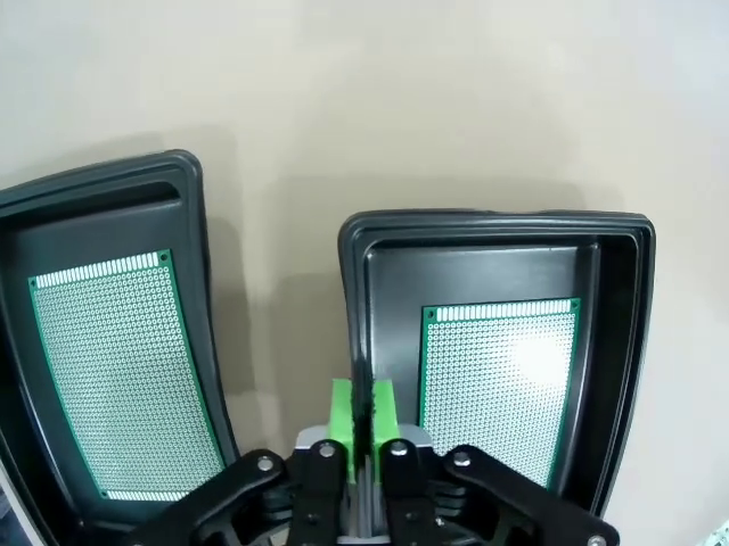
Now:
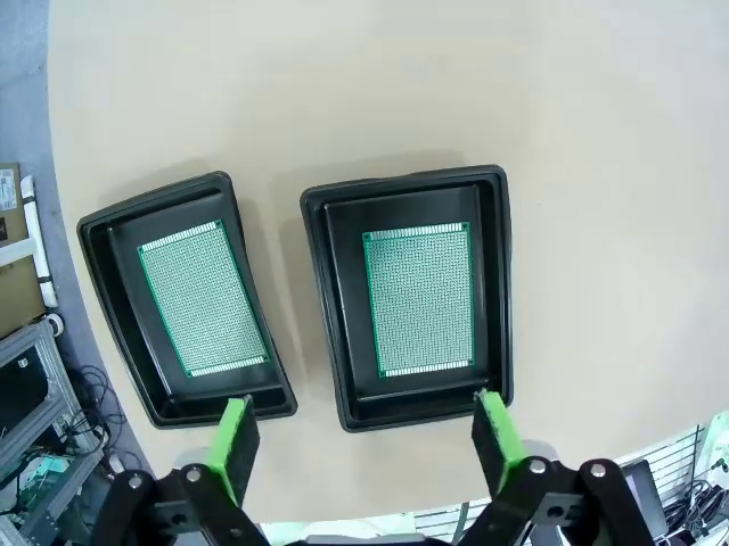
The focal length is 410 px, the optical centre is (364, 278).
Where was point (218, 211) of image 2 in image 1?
[167, 232]
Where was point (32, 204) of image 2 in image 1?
out of view
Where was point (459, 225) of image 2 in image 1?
[567, 304]
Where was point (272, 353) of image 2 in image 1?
hidden
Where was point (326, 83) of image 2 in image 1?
[390, 47]
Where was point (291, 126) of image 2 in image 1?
[321, 104]
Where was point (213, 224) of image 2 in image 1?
[155, 258]
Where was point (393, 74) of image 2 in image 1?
[494, 57]
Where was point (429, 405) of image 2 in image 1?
out of view
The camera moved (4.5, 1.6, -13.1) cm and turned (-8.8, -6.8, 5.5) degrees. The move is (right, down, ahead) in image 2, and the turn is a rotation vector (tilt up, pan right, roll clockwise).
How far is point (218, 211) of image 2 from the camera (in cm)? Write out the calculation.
Same point in image 1: (167, 232)
Lens distortion: too large to triangulate
Estimated depth ≈ 28.6 cm
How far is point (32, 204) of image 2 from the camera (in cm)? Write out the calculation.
Same point in image 1: out of view, so can't triangulate
Estimated depth ≈ 107.1 cm
